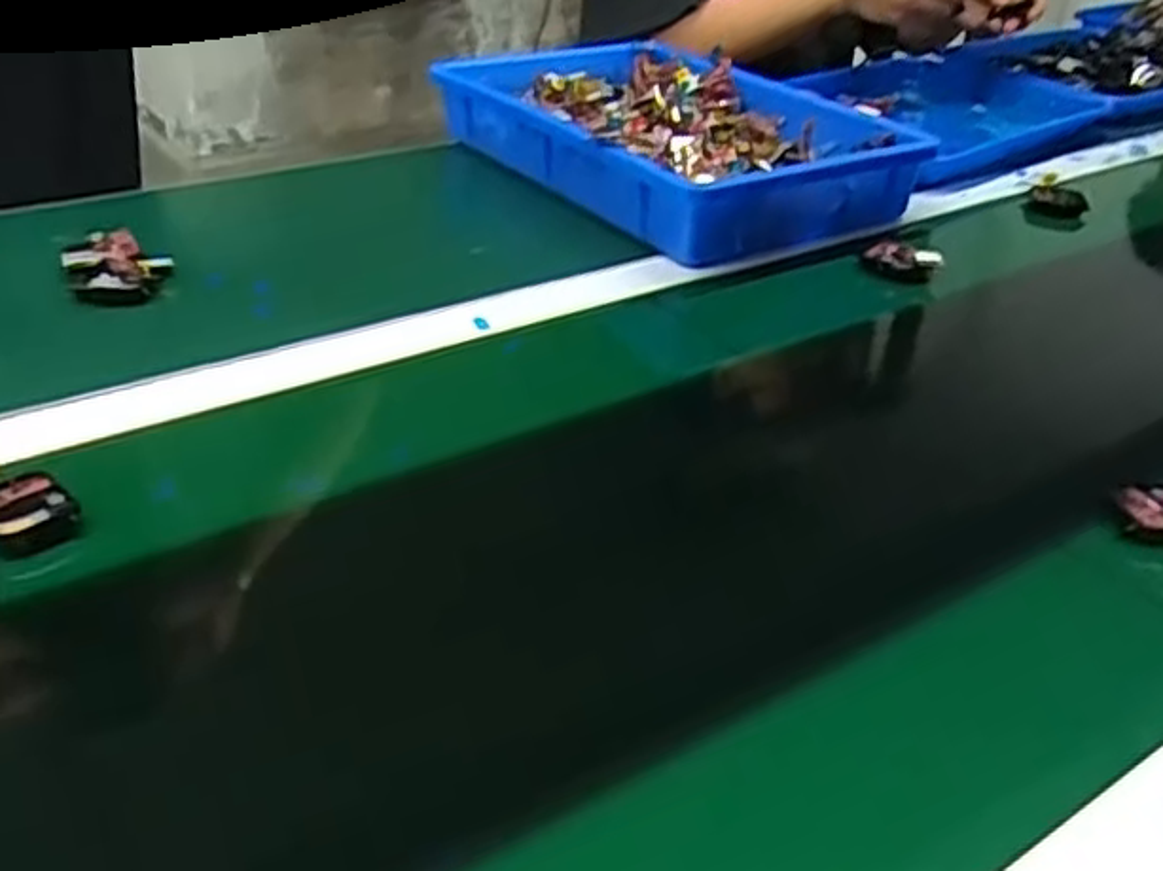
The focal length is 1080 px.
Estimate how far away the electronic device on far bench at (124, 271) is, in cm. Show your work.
Edges: (60, 266), (175, 266)
True size: about 7.3 cm
Apparent size = 175 - 60 = 115 px
Depth = focal length * true size / apparent size = 1080 * 7.3 / 115 = 68.6 cm
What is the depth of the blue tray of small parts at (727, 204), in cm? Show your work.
Edges: (430, 67), (893, 220)
True size: about 39.6 cm
Apparent size = sqrt((893 - 430)^2 + (220 - 67)^2) = 488 px
Depth = focal length * true size / apparent size = 1080 * 39.6 / 488 = 87.6 cm
